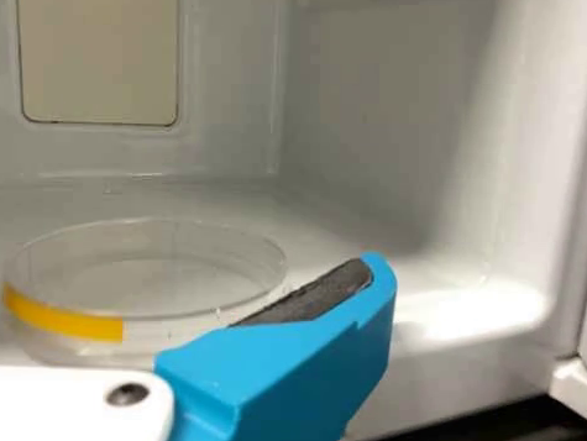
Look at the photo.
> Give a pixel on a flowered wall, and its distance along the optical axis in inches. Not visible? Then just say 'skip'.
skip
> Along the viewing direction, how far away is the spot at x=445, y=194? Answer in a sentence.
It's about 11.3 in away.
> Which lies at a shorter distance from the camera: the back wall @ x=232, y=54 or the spot at x=499, y=419? Answer in a sentence. Not visible? Then just say 'skip'.
Pretty sure it's the spot at x=499, y=419.
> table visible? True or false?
False.
